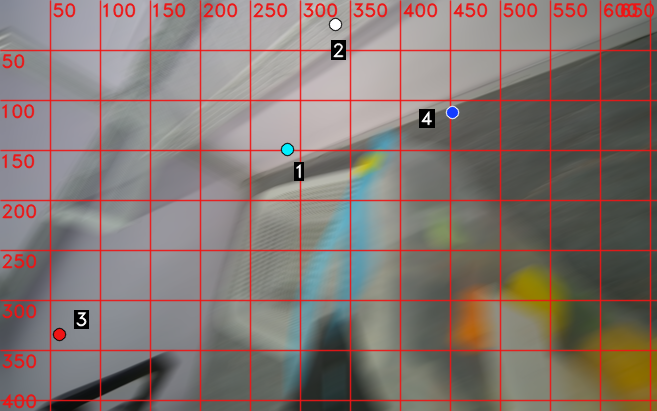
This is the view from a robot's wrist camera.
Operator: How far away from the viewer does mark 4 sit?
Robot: 42.8 centimeters
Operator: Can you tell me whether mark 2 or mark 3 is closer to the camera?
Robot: Mark 2
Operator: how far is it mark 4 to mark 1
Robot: 43.6 centimeters
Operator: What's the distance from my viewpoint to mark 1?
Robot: 68.2 centimeters
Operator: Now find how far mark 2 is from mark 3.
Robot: 75.1 centimeters
